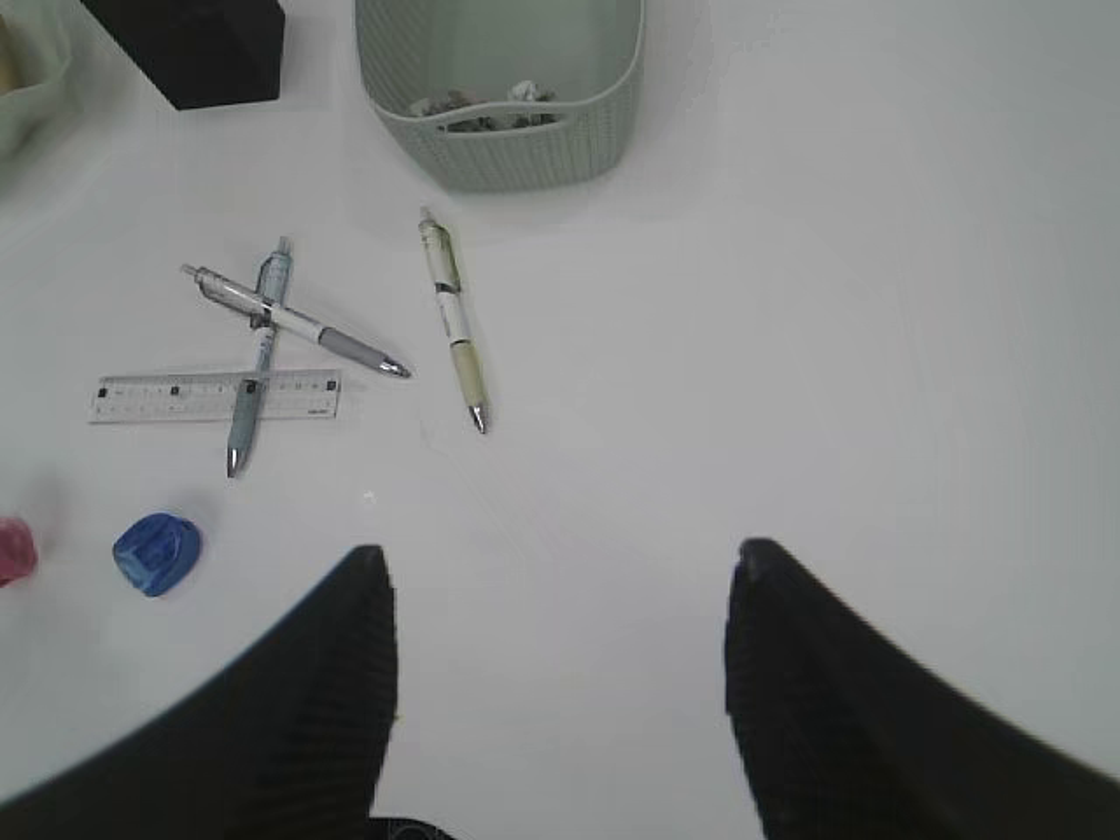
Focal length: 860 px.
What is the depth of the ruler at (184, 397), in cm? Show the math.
Physical span ≈ 15.4 cm
Opposite edges: (91, 399), (338, 394)
Span in the image = √((338 − 91)² + (399 − 394)²) = 247 px
Distance from the camera = focal length × physical span ÷ span in the image = 860 × 15.4 ÷ 247 = 53.6 cm
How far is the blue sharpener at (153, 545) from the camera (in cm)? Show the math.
Physical span ≈ 3.9 cm
Opposite edges: (133, 525), (183, 575)
Span in the image = √((183 − 133)² + (575 − 525)²) = 71 px
Distance from the camera = focal length × physical span ÷ span in the image = 860 × 3.9 ÷ 71 = 47.2 cm
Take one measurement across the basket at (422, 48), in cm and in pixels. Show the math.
Physical span ≈ 14.4 cm
Opposite edges: (370, 96), (637, 96)
Span in the image = 637 − 370 = 267 px
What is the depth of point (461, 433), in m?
0.48
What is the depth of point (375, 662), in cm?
10.7
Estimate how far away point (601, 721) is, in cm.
42.4
